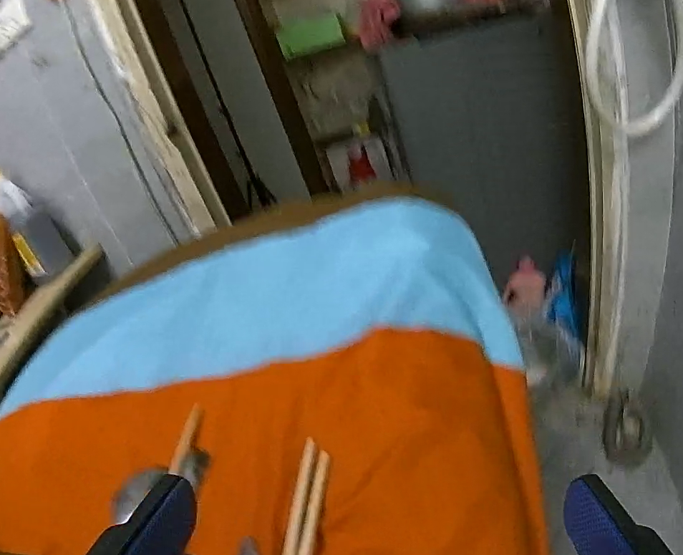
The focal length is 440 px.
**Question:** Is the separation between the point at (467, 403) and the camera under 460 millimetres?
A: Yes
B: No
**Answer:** A

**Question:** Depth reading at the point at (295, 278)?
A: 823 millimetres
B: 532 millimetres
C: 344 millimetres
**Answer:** C

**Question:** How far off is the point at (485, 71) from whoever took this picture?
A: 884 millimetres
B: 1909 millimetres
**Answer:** A

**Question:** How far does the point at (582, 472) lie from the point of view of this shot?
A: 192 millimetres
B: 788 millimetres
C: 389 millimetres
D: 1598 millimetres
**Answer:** B

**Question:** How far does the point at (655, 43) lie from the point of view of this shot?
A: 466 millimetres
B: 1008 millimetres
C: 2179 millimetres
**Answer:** A

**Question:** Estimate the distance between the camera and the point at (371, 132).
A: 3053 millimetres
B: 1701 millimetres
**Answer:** B

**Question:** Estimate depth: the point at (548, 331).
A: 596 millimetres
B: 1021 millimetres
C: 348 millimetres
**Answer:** B

